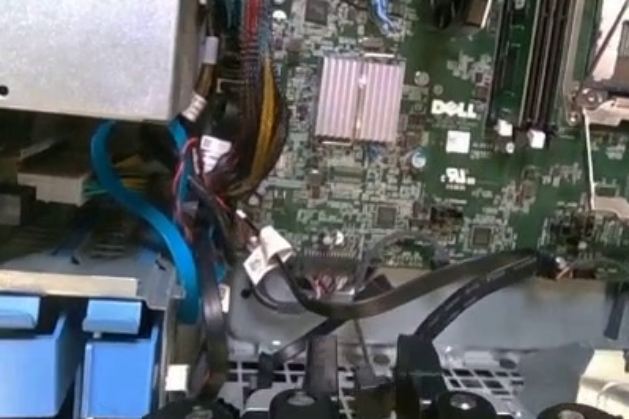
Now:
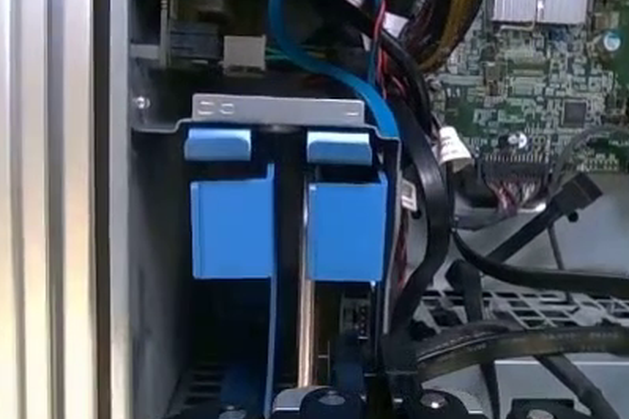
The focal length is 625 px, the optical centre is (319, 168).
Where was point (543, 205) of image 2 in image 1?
[351, 296]
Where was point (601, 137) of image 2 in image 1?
[408, 238]
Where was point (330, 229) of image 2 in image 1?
[105, 379]
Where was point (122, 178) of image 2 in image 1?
out of view
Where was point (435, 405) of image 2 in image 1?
on the gripper
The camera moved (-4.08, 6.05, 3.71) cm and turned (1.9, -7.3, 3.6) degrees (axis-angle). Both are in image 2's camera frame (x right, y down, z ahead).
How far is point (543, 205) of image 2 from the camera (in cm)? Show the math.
Match in image 1: (351, 296)
Lens distortion: small
With the camera's turn undone = (351, 296) rotated by (-1.9, 7.3, -3.6) degrees = (441, 315)
Disparity in y = 315 - 205 = 110 px
Pixels from centre = 315 - 168 = 147 px
Depth = (focal length * move down - pixels from centre * move ahead) / disparity = (625 * 6.05 - 147 * 3.71) / 110 = (3781.25 - 545.37) / 110 = 3235.88 / 110 = 29.4 cm
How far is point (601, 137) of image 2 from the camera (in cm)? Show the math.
Match in image 1: (408, 238)
Lens distortion: small
With the camera's turn undone = (408, 238) rotated by (-1.9, 7.3, -3.6) degrees = (497, 253)
Disparity in y = 253 - 137 = 116 px
Pixels from centre = 253 - 168 = 85 px
Depth = (focal length * move down - pixels from centre * move ahead) / disparity = (625 * 6.05 - 85 * 3.71) / 116 = (3781.25 - 315.35) / 116 = 3465.9 / 116 = 29.9 cm
